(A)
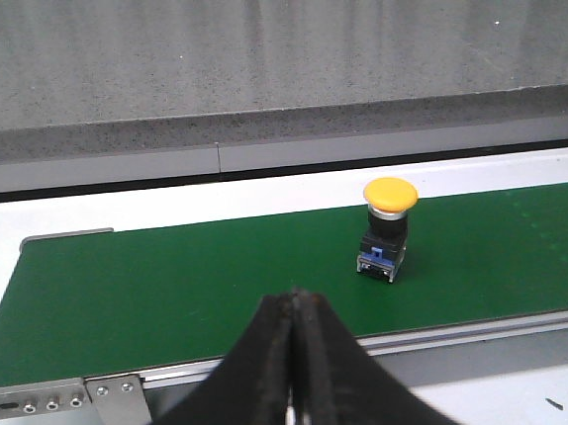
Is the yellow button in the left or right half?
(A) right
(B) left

(A) right

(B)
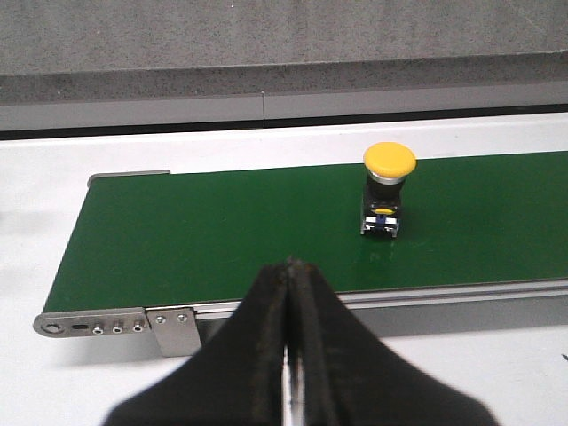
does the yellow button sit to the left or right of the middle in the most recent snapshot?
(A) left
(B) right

(B) right

